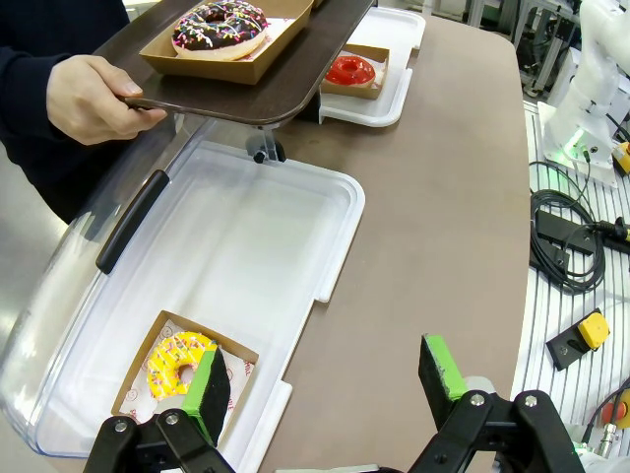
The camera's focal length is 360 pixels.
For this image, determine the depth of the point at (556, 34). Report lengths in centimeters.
156.4
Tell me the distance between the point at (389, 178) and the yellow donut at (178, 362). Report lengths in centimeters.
37.3
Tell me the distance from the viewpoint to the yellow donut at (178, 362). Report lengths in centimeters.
35.0
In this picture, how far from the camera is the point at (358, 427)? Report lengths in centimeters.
34.7
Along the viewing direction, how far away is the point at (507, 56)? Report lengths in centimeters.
69.8
